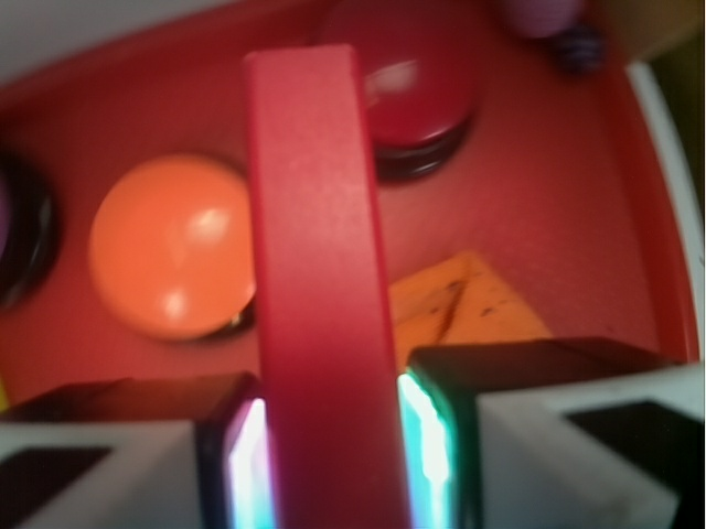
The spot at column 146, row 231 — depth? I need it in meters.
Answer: 0.136 meters
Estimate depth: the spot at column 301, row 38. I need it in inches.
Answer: 6.9 inches
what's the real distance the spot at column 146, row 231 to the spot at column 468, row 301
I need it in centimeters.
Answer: 13.8 centimeters
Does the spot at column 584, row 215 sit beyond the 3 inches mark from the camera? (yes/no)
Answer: yes
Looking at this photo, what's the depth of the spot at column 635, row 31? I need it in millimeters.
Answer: 151 millimeters
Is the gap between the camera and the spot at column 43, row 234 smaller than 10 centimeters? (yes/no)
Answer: no
